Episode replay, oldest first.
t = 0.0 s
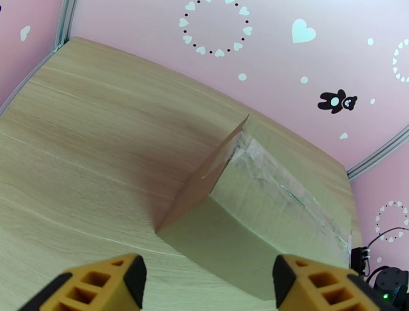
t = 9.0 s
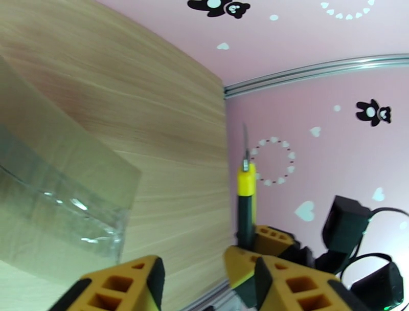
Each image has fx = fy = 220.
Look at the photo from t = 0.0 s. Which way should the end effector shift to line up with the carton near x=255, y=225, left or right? Right.
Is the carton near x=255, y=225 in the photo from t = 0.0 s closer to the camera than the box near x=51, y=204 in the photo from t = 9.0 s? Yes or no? No.
